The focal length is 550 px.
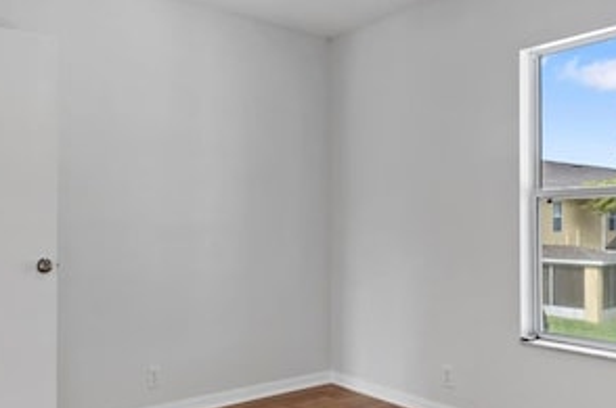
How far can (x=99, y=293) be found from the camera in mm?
3077

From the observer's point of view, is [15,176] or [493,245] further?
[493,245]

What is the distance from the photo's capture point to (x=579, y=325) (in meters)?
3.28

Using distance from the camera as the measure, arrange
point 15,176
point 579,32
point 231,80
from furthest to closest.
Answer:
point 231,80, point 579,32, point 15,176

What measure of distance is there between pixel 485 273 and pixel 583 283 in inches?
18.9

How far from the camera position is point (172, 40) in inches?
137

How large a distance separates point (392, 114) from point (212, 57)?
1296 mm

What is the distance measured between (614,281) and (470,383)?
971mm

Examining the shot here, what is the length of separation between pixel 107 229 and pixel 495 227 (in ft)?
7.43

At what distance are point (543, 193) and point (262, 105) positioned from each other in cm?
184

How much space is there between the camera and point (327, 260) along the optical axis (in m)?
4.39

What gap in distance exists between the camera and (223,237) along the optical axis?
147 inches

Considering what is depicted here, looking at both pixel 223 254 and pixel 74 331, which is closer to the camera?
pixel 74 331

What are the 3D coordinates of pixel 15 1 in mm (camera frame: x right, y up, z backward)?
(-1586, 1101, -2795)

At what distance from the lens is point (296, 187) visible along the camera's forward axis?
13.7 feet

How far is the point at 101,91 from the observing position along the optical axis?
10.3 ft

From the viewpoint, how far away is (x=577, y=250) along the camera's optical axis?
332 cm

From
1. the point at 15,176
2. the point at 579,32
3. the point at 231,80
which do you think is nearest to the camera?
the point at 15,176

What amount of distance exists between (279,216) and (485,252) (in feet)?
4.50

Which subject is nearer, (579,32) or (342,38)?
(579,32)

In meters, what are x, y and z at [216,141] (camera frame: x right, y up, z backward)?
(-0.64, 0.42, -3.71)

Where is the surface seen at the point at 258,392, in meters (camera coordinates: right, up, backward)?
(-0.37, -1.33, -3.84)

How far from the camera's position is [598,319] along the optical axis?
10.6 ft
